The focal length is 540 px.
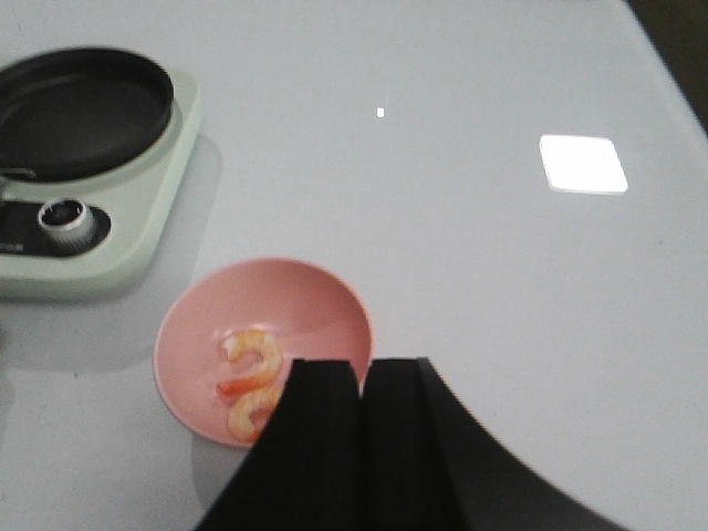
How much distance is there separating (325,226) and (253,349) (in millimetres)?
138

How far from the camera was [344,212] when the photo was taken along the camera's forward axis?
1.597 feet

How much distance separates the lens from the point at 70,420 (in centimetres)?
36.2

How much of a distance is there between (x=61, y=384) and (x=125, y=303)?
7.1 cm

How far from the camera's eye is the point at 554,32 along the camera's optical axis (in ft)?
2.27

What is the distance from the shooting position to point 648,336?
1.371 ft

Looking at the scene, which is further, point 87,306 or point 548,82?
point 548,82

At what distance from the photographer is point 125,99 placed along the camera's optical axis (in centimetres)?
48.7

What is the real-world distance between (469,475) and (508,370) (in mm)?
339

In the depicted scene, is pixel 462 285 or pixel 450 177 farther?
pixel 450 177

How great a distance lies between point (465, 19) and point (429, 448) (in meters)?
0.72

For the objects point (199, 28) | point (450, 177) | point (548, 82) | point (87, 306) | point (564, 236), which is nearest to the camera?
point (87, 306)

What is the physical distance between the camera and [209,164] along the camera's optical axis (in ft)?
1.70

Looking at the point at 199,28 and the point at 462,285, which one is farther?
the point at 199,28

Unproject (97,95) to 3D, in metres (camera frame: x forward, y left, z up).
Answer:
(0.487, 0.224, 0.139)

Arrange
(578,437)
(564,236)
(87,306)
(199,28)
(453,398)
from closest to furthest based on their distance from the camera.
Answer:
(453,398)
(578,437)
(87,306)
(564,236)
(199,28)

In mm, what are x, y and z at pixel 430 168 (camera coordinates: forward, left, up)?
(527, -77, 81)

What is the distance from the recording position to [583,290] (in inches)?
17.45

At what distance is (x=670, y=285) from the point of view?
0.45 m

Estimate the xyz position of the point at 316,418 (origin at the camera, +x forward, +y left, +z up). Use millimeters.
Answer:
(92, 6, -28)

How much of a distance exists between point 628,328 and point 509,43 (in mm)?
402

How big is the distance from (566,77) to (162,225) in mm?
479

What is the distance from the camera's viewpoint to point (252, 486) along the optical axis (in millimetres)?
76
